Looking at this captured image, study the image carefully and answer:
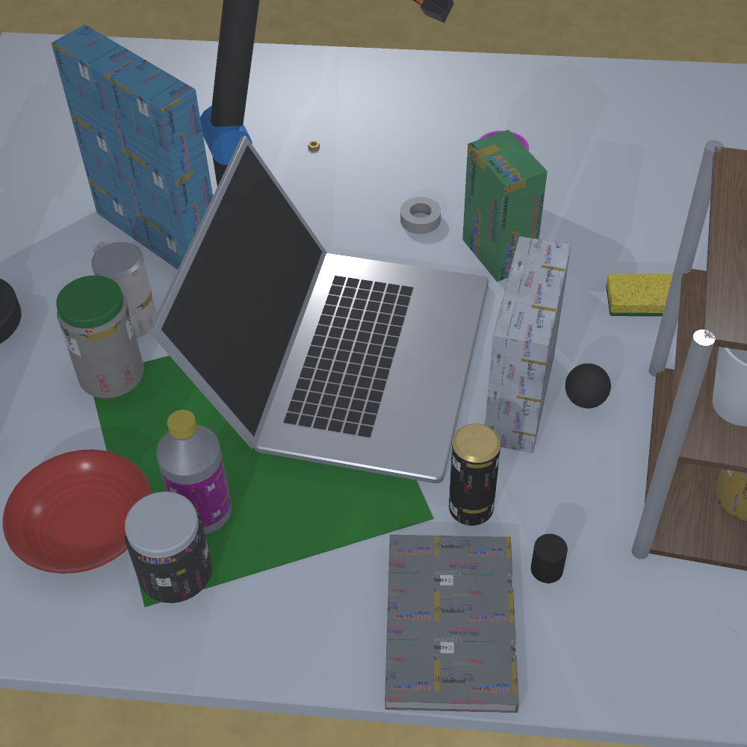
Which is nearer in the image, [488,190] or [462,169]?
[488,190]

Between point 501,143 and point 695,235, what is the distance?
333 millimetres

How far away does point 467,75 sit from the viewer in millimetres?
1916

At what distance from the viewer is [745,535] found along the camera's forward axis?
4.338ft

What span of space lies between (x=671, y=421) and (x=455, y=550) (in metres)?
0.307

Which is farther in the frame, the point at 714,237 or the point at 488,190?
the point at 488,190

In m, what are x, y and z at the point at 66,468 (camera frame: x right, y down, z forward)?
(-0.367, 0.114, 1.381)

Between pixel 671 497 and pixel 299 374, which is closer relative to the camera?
pixel 671 497

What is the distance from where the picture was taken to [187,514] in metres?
1.235

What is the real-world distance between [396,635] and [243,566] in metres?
0.199

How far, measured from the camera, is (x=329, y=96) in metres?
1.886

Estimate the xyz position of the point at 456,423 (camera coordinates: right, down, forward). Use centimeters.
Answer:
(10.3, 6.3, 143.6)

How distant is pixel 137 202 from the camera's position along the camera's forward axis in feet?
5.219

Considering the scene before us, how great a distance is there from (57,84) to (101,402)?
0.706 metres

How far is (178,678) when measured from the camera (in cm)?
123.1

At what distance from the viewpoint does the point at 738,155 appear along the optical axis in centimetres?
120.5

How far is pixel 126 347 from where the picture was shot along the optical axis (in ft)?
4.694
